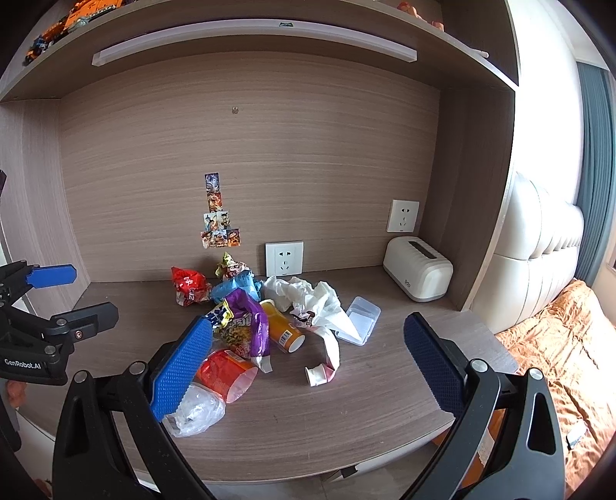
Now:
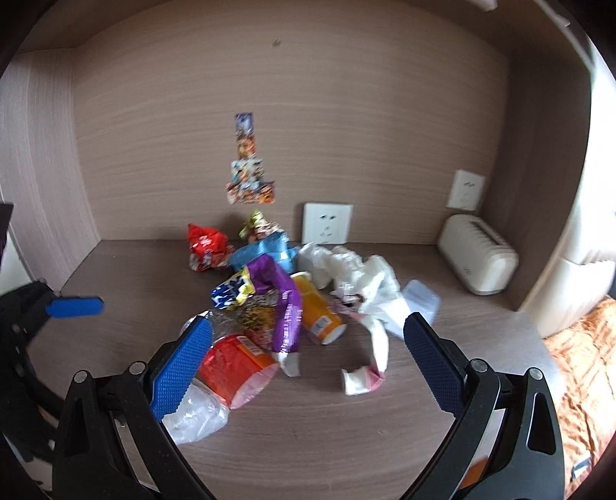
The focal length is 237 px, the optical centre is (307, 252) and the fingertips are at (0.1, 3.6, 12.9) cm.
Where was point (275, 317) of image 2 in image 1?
[251, 333]
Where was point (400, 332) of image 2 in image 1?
[351, 337]
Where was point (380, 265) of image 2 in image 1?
[326, 288]
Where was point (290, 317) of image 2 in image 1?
[261, 331]
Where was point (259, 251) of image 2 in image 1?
[232, 286]
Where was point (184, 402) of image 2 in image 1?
[191, 398]
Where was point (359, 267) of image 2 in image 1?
[311, 292]
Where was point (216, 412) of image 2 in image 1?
[217, 404]
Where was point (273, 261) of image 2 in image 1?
[245, 293]
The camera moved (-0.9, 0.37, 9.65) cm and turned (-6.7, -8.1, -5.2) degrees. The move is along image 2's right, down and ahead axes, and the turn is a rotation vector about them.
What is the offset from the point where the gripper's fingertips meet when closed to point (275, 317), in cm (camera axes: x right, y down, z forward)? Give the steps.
Same point in image 1: (251, 333)
Lens distortion: too large to triangulate
Estimated depth ≈ 22.7 cm
Right of the camera ≈ -3.1 cm
Down from the camera ≈ 6.5 cm
Offset = (right, down, depth) - fingertips = (-3.1, 6.5, 22.7) - (0.1, 3.6, 12.9) = (-3.2, 2.9, 9.8) cm
If I closed now, would that point be between the fingertips? no
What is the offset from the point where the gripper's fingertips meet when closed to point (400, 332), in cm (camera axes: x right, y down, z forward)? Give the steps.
Same point in image 1: (351, 337)
Lens distortion: too large to triangulate
Estimated depth ≈ 27.0 cm
Right of the camera ≈ 11.7 cm
Down from the camera ≈ 10.0 cm
Offset = (right, down, depth) - fingertips = (11.7, 10.0, 27.0) - (0.1, 3.6, 12.9) = (11.6, 6.4, 14.1) cm
If I closed now, would that point be between the fingertips? no
